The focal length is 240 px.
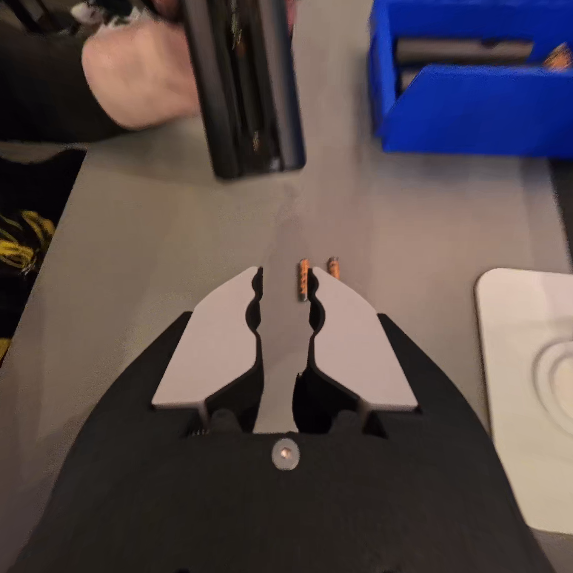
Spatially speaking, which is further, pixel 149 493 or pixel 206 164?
pixel 206 164

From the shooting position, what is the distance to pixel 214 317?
0.091m

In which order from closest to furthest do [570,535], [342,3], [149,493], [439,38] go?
[149,493]
[570,535]
[439,38]
[342,3]

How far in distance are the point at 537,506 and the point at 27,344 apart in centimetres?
48.9

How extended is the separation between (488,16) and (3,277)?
2.154ft

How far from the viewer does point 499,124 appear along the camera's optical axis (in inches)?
9.92

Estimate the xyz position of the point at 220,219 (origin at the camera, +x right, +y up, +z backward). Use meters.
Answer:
(-0.076, 0.078, -0.279)

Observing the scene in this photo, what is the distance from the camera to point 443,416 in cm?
6.0

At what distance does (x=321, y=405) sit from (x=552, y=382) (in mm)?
280

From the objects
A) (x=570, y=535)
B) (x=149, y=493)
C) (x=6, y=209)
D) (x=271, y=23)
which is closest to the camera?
(x=149, y=493)

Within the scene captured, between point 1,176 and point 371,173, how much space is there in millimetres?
461

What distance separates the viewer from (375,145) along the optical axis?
306mm

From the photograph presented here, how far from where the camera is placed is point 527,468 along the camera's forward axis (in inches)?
8.17

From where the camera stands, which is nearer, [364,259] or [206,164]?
[364,259]

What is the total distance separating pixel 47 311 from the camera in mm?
252

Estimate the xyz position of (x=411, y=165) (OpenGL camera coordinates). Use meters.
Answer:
(0.155, 0.150, -0.298)

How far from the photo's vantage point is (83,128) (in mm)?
290

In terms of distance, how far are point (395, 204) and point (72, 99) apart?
0.383m

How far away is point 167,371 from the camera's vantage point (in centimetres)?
7.0

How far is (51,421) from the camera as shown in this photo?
0.224 m

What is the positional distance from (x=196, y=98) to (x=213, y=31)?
181 mm

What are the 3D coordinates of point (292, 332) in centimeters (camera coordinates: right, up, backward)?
(0.6, -4.6, -24.4)

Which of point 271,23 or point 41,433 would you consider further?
point 41,433
